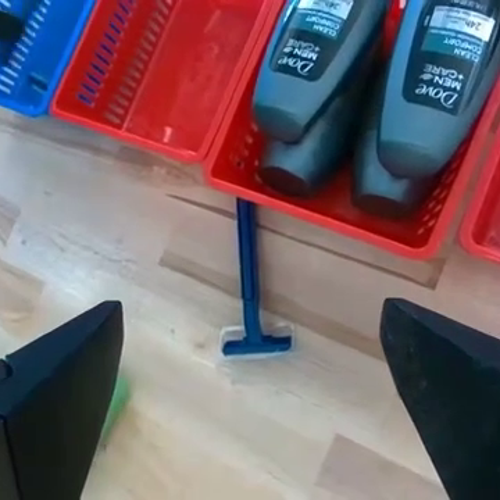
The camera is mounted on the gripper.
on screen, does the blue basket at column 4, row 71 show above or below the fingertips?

above

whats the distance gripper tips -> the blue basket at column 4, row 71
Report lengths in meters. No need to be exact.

0.31

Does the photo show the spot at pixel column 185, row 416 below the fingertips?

yes

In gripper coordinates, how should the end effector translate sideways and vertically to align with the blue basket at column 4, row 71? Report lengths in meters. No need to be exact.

left: 0.17; up: 0.06

